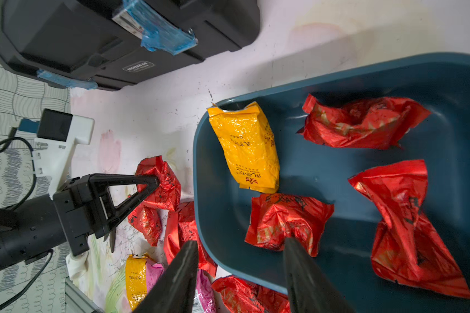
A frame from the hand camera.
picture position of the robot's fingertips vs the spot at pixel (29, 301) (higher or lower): higher
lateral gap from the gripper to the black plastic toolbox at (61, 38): left 8 inches
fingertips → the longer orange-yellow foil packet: 4 inches
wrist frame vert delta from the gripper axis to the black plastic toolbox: up 4 inches
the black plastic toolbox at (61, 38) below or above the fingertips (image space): above
